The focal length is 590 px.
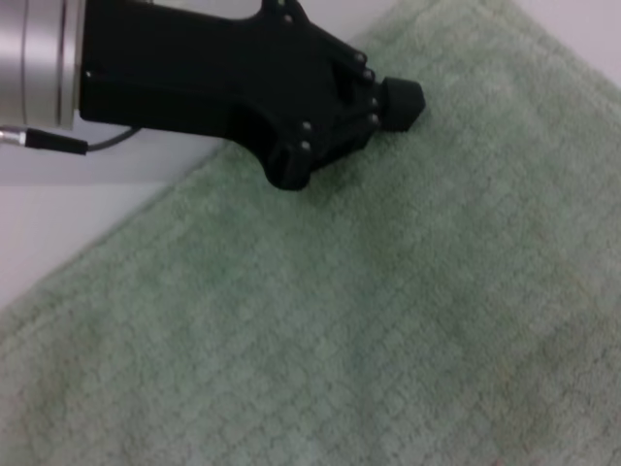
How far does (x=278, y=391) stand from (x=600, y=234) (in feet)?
0.485

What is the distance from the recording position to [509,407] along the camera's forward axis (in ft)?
0.745

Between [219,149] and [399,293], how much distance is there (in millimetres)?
109

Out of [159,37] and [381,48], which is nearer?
[159,37]

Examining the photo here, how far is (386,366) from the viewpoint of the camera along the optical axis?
23.6 cm

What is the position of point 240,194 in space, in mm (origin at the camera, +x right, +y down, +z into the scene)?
(-35, -18, 267)

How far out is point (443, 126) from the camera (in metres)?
0.268

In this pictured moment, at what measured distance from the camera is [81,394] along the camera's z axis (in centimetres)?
24.0

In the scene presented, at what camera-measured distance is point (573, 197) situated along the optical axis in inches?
9.97

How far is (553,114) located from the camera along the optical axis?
0.877ft

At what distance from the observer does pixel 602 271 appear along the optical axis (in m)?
0.242

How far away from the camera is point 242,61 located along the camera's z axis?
21.4 centimetres

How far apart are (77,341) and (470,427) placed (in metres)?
0.162

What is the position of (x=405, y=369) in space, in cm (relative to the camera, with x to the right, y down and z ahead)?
(3.5, 5.4, 23.5)

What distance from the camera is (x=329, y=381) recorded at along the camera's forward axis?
0.770 ft

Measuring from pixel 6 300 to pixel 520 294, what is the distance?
0.220m

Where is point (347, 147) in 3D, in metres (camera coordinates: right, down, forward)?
(0.013, -0.036, 0.239)

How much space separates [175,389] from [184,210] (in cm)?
7.9

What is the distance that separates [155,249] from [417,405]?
0.130m
